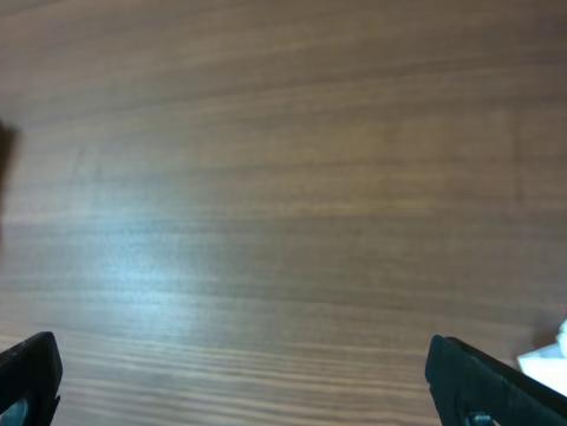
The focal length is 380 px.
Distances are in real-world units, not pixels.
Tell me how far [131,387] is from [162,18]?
46.6cm

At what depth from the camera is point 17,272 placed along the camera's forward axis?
1.407 feet

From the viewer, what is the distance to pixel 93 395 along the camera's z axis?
1.180 feet

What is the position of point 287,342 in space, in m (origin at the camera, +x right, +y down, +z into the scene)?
(0.003, 0.114, 0.340)

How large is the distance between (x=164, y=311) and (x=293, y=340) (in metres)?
0.13

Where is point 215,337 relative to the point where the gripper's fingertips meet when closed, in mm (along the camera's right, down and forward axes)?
(-56, 82, 260)

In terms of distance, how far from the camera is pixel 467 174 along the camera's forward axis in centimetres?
35.6

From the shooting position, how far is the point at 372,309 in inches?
13.17

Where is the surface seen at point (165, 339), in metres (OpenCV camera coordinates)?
(-0.115, 0.122, 0.364)

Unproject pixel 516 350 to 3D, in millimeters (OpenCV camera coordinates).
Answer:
(176, 104, 304)

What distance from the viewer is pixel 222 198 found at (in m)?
0.40

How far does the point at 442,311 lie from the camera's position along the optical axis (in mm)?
323

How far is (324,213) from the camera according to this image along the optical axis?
0.37 meters

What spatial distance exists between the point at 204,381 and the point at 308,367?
0.315 feet

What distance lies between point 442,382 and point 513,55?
395mm

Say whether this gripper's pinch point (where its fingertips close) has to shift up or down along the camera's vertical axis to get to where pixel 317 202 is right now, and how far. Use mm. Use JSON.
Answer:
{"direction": "up", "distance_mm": 44}

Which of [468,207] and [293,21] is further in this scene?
[293,21]

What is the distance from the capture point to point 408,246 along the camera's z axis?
1.135 feet

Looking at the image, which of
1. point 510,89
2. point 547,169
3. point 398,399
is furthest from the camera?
point 510,89

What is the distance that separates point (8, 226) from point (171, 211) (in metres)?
0.23

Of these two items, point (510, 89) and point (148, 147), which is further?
point (148, 147)

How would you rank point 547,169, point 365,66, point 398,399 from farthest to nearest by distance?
point 365,66 > point 547,169 > point 398,399

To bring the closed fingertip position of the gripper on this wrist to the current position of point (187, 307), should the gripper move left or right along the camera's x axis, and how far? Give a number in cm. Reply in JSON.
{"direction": "left", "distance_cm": 8.7}

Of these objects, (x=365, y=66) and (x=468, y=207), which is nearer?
(x=468, y=207)

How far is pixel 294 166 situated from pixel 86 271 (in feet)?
0.84

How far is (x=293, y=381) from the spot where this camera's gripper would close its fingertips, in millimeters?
258

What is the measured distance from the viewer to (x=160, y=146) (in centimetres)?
44.2
